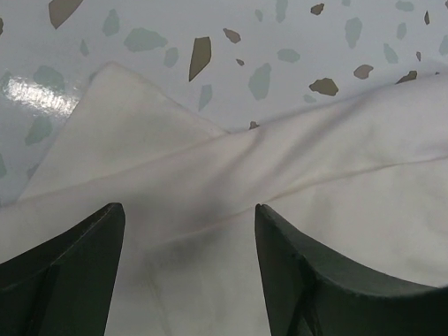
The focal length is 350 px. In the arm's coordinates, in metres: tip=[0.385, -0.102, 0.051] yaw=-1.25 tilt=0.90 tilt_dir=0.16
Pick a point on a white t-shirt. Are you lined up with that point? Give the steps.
White t-shirt: pixel (316, 170)
Going straight down, the gripper lands at: (176, 203)
Error right in the image ≈ 0.082 m
Error up in the image ≈ 0.017 m
Image right, in the arm's axes = (cos(yaw), sin(yaw)) = (cos(-1.25), sin(-1.25)) = (0.315, -0.949)
Image up, in the arm's axes = (-sin(yaw), cos(yaw)) = (0.949, 0.315)
Move = error right × image right + error up × image up = 0.082 × (0.315, -0.949) + 0.017 × (0.949, 0.315) = (0.042, -0.072) m
New position = tip + move = (0.385, -0.102) + (0.042, -0.072) = (0.427, -0.174) m
Length of the move = √(0.042² + (-0.072)²) = 0.083 m
Lined up (within 0.02 m)? 0.083 ≥ 0.02, so no
